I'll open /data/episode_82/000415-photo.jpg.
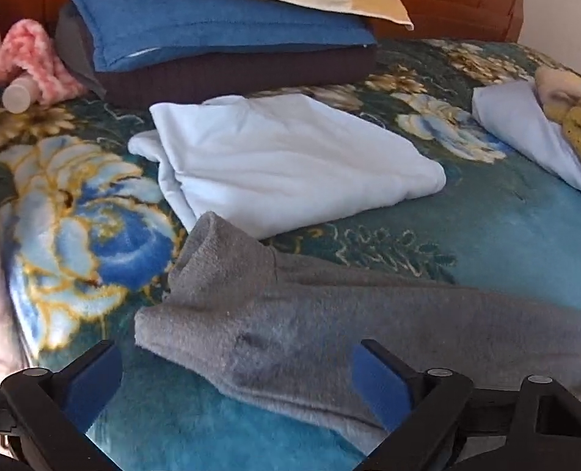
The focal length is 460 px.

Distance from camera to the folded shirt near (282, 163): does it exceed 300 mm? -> Yes.
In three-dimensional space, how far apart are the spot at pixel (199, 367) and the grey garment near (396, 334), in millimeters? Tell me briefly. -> That's roughly 109 mm.
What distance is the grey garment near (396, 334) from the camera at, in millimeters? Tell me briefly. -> It's 247 mm away.
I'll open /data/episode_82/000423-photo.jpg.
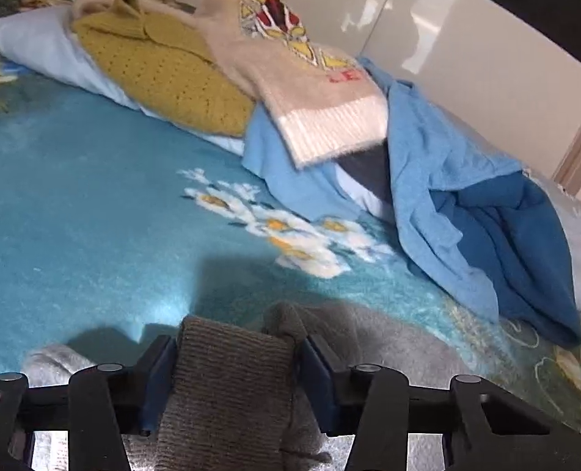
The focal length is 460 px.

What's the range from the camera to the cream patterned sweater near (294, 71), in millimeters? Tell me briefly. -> Looks like 503 mm.
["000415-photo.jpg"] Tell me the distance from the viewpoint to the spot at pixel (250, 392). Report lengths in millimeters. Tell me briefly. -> The camera is 212 mm from the spot at pixel (250, 392).
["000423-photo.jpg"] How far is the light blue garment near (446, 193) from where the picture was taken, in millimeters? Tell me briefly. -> The light blue garment near (446, 193) sits about 531 mm away.
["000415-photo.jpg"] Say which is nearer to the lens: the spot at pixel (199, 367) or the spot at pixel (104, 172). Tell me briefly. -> The spot at pixel (199, 367), it seems.
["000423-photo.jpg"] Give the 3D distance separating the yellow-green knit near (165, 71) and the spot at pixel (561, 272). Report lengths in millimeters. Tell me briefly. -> Roughly 541 mm in a straight line.
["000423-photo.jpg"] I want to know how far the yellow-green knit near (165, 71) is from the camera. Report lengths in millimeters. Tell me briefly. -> Roughly 484 mm.
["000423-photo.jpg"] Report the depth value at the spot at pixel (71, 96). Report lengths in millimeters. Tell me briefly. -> I'd say 495 mm.
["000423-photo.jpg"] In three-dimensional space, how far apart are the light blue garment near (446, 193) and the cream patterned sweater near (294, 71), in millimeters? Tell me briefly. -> About 231 mm.
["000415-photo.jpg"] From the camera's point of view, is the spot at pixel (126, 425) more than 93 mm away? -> Yes.
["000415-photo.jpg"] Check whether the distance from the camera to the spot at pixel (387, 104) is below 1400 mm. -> Yes.
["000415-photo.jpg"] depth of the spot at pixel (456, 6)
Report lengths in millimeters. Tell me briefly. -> 1100 mm from the camera.
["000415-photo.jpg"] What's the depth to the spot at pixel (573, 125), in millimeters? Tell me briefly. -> Roughly 523 mm.
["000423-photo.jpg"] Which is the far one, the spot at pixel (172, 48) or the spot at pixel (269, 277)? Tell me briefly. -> The spot at pixel (172, 48) lies farther out.
